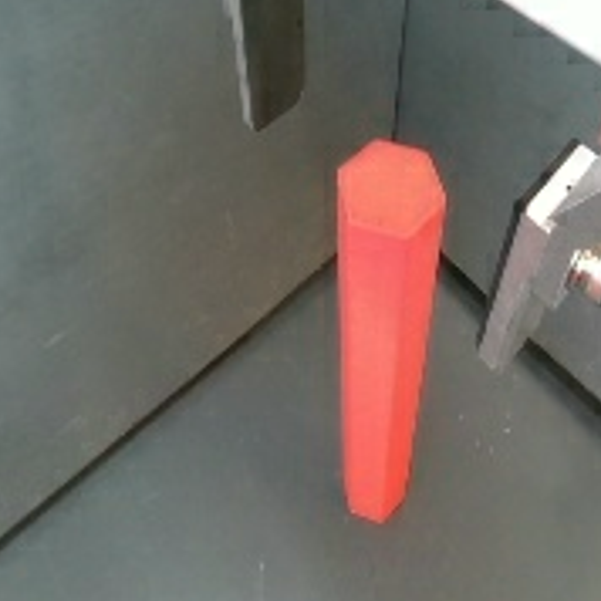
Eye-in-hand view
Quick one: the surface at (457, 234) nearer the lens than the surface at (288, 82)? (yes/no) no
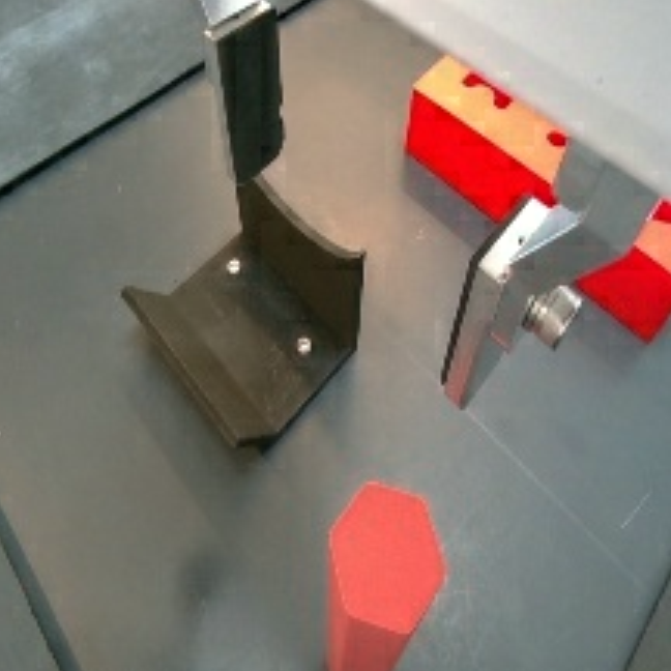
Quick one: the surface at (7, 361) nearer the lens than the surface at (576, 616)? (yes/no) no
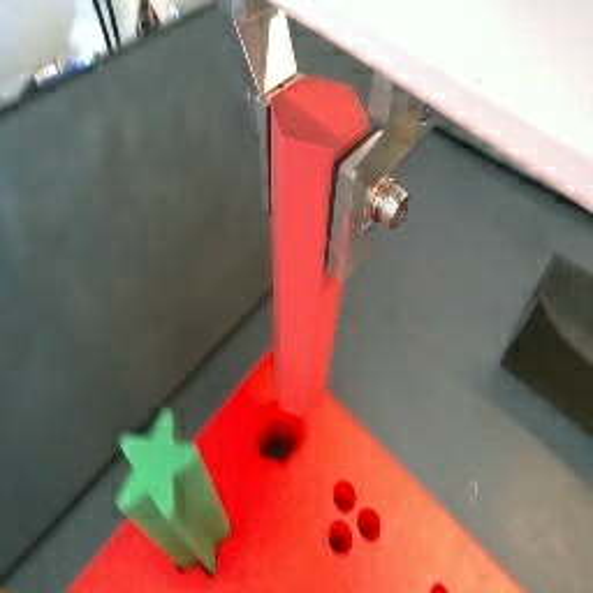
Quick one: the surface at (249, 425) nearer the lens than the surface at (251, 218)? (yes/no) yes
